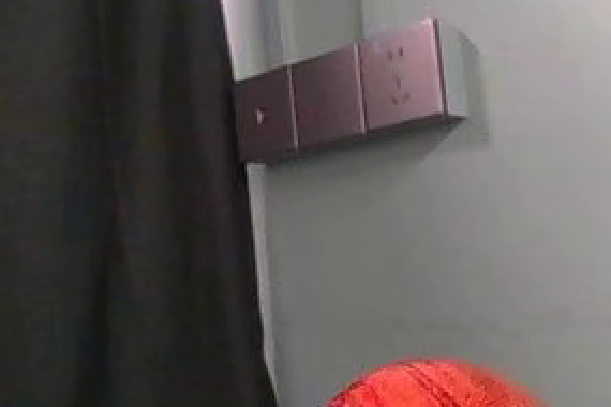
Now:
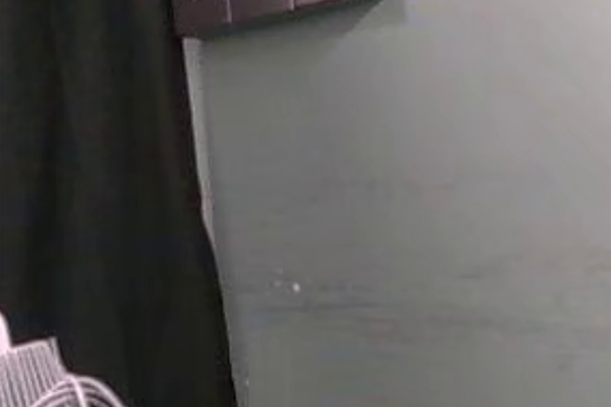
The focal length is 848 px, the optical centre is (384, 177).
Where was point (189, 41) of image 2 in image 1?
[253, 167]
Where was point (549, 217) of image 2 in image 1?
out of view
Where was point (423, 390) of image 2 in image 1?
out of view
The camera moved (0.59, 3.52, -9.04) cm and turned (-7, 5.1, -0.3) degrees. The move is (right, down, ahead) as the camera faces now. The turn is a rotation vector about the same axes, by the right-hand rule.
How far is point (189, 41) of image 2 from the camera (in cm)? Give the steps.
Match in image 1: (253, 167)
Lens distortion: small
With the camera's turn undone = (253, 167) rotated by (7, -5.1, 0.3) degrees = (173, 61)
Disparity in y = 61 - 41 = 20 px
Pixels from centre = 61 - 177 = -116 px
Depth = (focal length × move down - pixels from centre × move ahead) / disparity = (848 × 3.52 - (-116) × (-9.04)) / 20 = (2984.96 - 1048.64) / 20 = 1936.32 / 20 = 96.8 cm
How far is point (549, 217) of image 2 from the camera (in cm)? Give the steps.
Match in image 1: out of view, so can't triangulate
Estimated depth ≈ 77.6 cm
